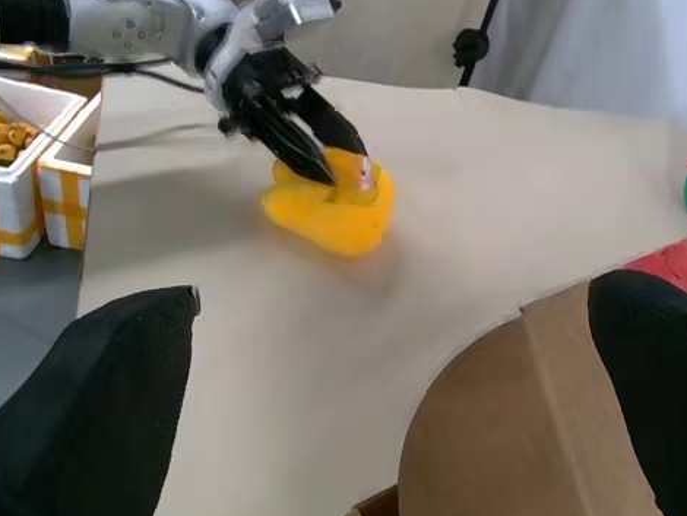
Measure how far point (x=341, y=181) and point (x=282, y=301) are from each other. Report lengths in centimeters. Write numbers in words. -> Nine centimetres
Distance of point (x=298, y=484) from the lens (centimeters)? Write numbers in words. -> Twenty-eight centimetres
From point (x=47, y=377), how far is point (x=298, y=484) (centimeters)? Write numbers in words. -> Twenty-four centimetres
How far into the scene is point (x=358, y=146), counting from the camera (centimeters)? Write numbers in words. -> Forty-two centimetres
